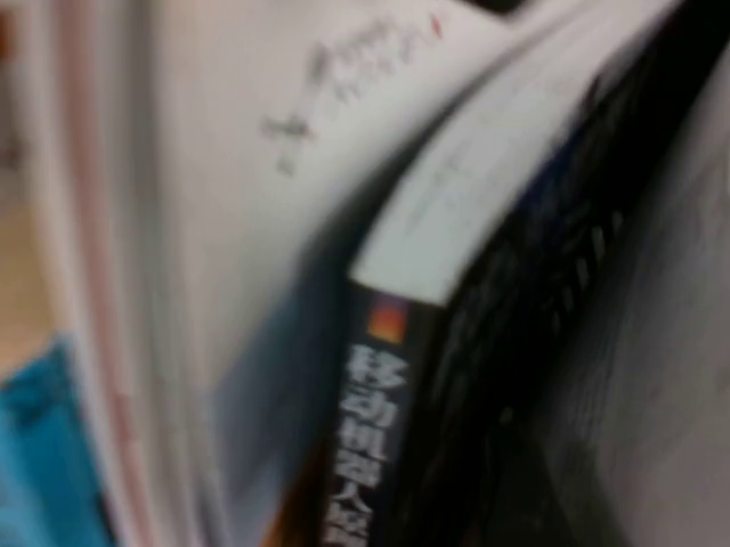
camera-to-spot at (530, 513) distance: 8.5 centimetres
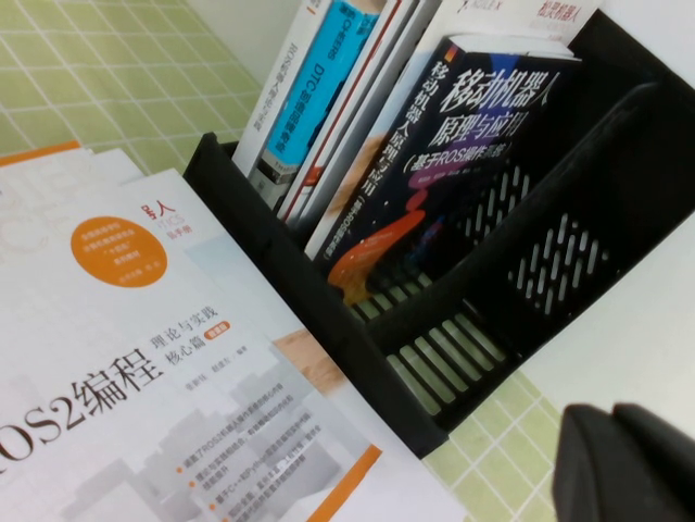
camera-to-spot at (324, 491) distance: 33.0 centimetres
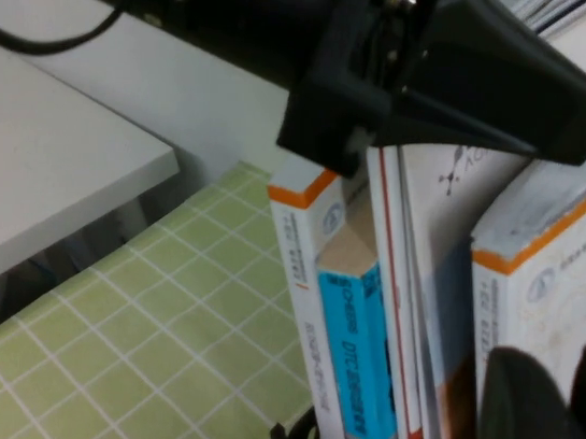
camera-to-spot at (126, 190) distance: 74.8 centimetres
